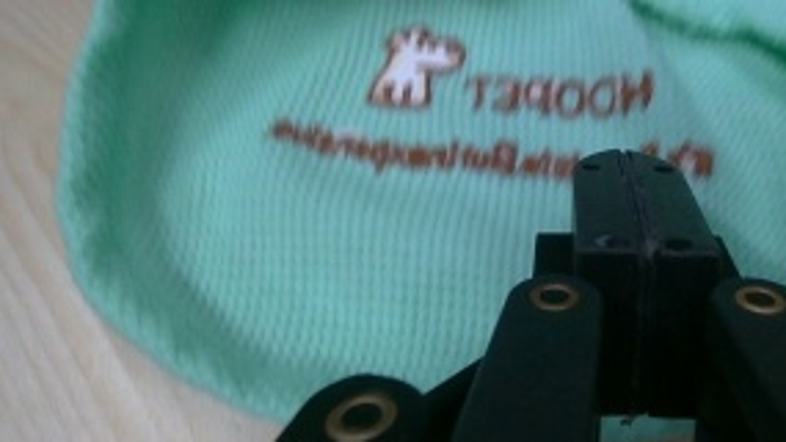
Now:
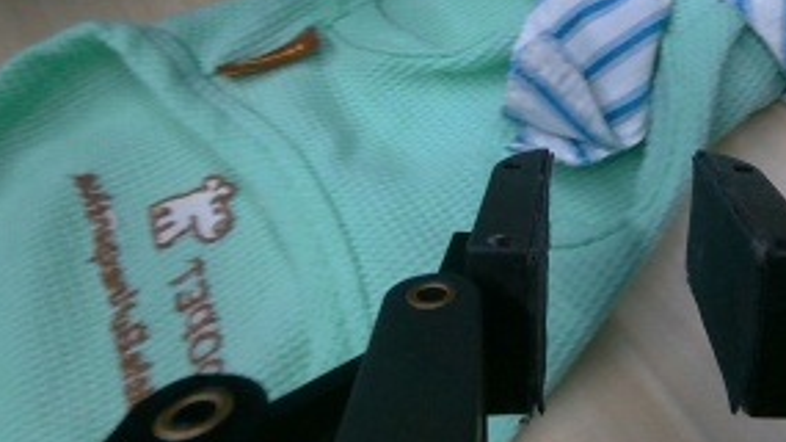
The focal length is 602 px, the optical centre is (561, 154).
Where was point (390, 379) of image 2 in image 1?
on the gripper
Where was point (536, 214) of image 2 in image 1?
on the gripper
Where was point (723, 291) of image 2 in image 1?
on the gripper
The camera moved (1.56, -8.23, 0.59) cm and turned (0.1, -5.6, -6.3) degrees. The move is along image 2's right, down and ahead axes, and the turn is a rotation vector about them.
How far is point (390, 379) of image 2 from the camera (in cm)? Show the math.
Match in image 1: it moves with the camera, so can't triangulate
Estimated depth ≈ 5.6 cm
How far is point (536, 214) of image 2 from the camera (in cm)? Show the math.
Match in image 1: it moves with the camera, so can't triangulate
Estimated depth ≈ 7.9 cm
